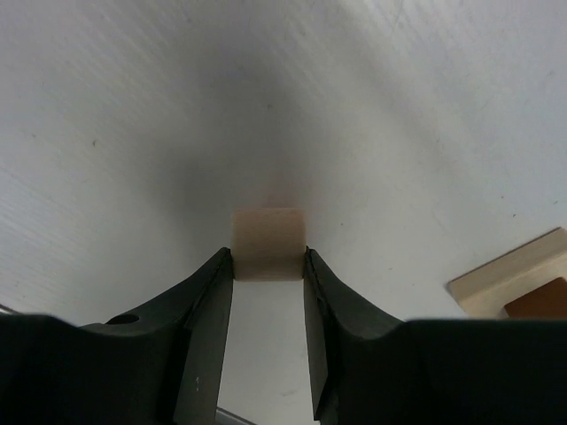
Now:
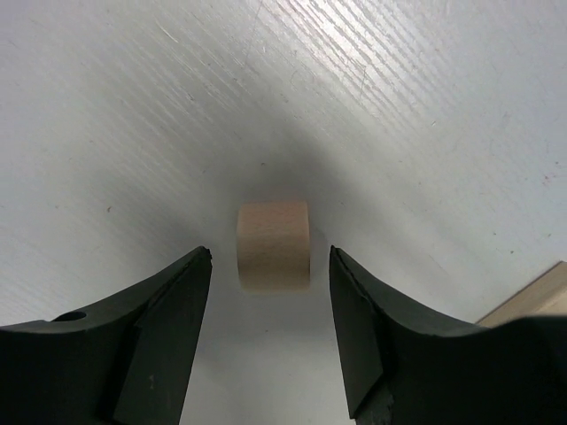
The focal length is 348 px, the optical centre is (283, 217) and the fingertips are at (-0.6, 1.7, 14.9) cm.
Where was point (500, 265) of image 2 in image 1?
[499, 226]
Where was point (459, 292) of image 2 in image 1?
[453, 248]
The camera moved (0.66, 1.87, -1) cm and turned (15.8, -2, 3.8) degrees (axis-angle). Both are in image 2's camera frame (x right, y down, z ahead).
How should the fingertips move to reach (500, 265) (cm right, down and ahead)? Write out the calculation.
In image 1: (499, 226)
Lens distortion: small
Corrected for the turn = (499, 226) rotated by (-15.8, 2, -3.8) degrees = (529, 310)
Shift in y = 310 − 265 = 45 px
Pixels from centre = 310 − 217 = 93 px
Depth = (focal length × move down − pixels from centre × move ahead) ÷ shift = (348 × 1.87 − 93 × (-1)) ÷ 45 = (650.76 − (-93)) ÷ 45 = 743.76 ÷ 45 = 16.5 cm
Right of the camera = (x − centre x) × depth ÷ focal length = (500 − 283) × 16.5 ÷ 348 = 10.3 cm
Down from the camera = (y − centre y) × depth ÷ focal length = (265 − 217) × 16.5 ÷ 348 = 2.3 cm
From the fingertips = (right, down, depth) − fingertips = (10.3, 2.3, 16.5) − (-0.6, 1.7, 14.9) = (10.9, 0.6, 1.6) cm
Between the fingers? no
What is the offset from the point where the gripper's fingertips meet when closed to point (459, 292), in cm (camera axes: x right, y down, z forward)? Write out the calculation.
In image 1: (453, 248)
Lens distortion: small
Corrected for the turn = (453, 248) rotated by (-15.8, 2, -3.8) degrees = (485, 338)
Shift in y = 338 − 292 = 46 px
Pixels from centre = 338 − 217 = 121 px
Depth = (focal length × move down − pixels from centre × move ahead) ÷ shift = (348 × 1.87 − 121 × (-1)) ÷ 46 = (650.76 − (-121)) ÷ 46 = 771.76 ÷ 46 = 16.8 cm
Right of the camera = (x − centre x) × depth ÷ focal length = (459 − 283) × 16.8 ÷ 348 = 8.5 cm
Down from the camera = (y − centre y) × depth ÷ focal length = (292 − 217) × 16.8 ÷ 348 = 3.6 cm
From the fingertips = (right, down, depth) − fingertips = (8.5, 3.6, 16.8) − (-0.6, 1.7, 14.9) = (9.1, 1.9, 1.9) cm
Between the fingers? no
